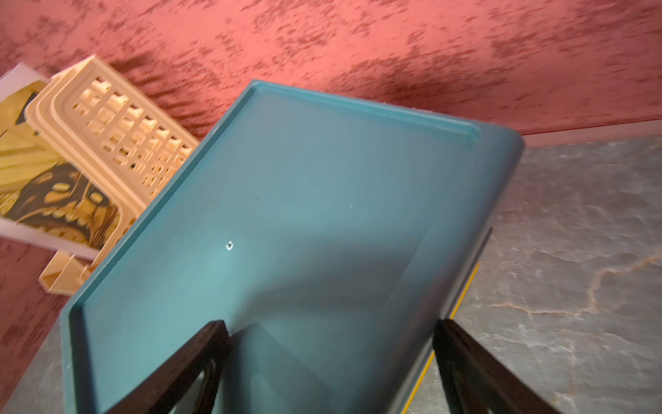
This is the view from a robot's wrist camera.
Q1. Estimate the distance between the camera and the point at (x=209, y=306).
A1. 11.1 cm

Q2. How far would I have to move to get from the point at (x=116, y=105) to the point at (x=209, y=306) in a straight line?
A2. 35.0 cm

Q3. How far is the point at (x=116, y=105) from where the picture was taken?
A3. 31.4 cm

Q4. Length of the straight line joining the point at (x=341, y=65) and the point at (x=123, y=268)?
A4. 29.3 cm

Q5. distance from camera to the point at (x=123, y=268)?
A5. 15.3 cm

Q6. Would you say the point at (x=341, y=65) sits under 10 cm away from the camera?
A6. No

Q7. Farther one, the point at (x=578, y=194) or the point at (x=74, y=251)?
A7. The point at (x=74, y=251)

